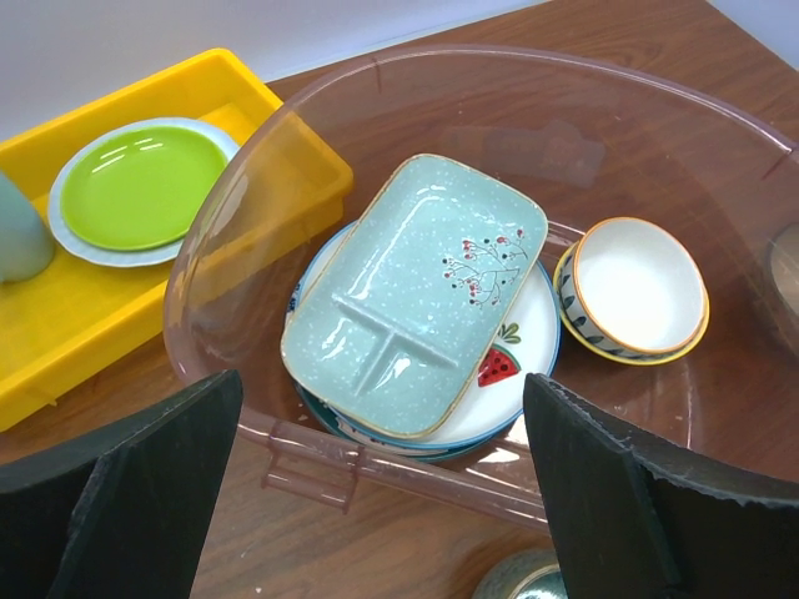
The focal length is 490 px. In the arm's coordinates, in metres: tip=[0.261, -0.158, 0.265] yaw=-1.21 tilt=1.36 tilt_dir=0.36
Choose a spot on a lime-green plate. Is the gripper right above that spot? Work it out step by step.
Lime-green plate: at (137, 186)
Spot straight below the gripper: (389, 453)
Error right in the picture ≈ -0.246 m
Error up in the picture ≈ 0.271 m
Picture right, in the arm's axes = (cos(yaw), sin(yaw)) = (cos(-1.21), sin(-1.21)) = (0.353, -0.936)
Picture up, in the arm's axes = (-sin(yaw), cos(yaw)) = (0.936, 0.353)
Move = error right · picture right + error up · picture up = -0.246 · (0.353, -0.936) + 0.271 · (0.936, 0.353) = (0.167, 0.326) m
New position = tip + move = (0.261, -0.158) + (0.167, 0.326) = (0.428, 0.168) m
Length of the move = √(0.167² + 0.326²) = 0.366 m
Lined up (within 0.02 m)? 0.366 ≥ 0.02, so no
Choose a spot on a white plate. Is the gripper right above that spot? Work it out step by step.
White plate: at (101, 256)
Spot straight below the gripper: (389, 453)
Error right in the picture ≈ -0.256 m
Error up in the picture ≈ 0.192 m
Picture right, in the arm's axes = (cos(yaw), sin(yaw)) = (cos(-1.21), sin(-1.21)) = (0.353, -0.936)
Picture up, in the arm's axes = (-sin(yaw), cos(yaw)) = (0.936, 0.353)
Move = error right · picture right + error up · picture up = -0.256 · (0.353, -0.936) + 0.192 · (0.936, 0.353) = (0.089, 0.307) m
New position = tip + move = (0.261, -0.158) + (0.089, 0.307) = (0.350, 0.149) m
Length of the move = √(0.089² + 0.307²) = 0.320 m
Lined up (within 0.02 m)? 0.320 ≥ 0.02, so no
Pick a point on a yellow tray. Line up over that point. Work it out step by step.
Yellow tray: at (73, 318)
Spot straight below the gripper: (389, 453)
Error right in the picture ≈ -0.290 m
Error up in the picture ≈ 0.150 m
Picture right, in the arm's axes = (cos(yaw), sin(yaw)) = (cos(-1.21), sin(-1.21)) = (0.353, -0.936)
Picture up, in the arm's axes = (-sin(yaw), cos(yaw)) = (0.936, 0.353)
Move = error right · picture right + error up · picture up = -0.290 · (0.353, -0.936) + 0.150 · (0.936, 0.353) = (0.038, 0.324) m
New position = tip + move = (0.261, -0.158) + (0.038, 0.324) = (0.299, 0.166) m
Length of the move = √(0.038² + 0.324²) = 0.326 m
Lined up already (within 0.02 m)? 0.326 ≥ 0.02, so no
